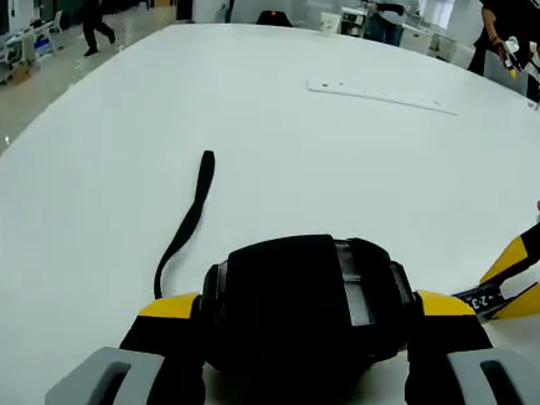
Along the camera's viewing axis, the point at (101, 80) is 40.1 cm out.
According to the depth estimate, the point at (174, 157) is 25.2 cm from the camera.
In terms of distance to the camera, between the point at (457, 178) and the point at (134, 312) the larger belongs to the point at (457, 178).
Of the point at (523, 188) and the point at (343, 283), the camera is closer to the point at (343, 283).
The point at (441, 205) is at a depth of 22.6 cm.
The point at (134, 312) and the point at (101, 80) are 46.8 cm apart.
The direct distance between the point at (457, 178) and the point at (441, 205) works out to 7.0 cm.
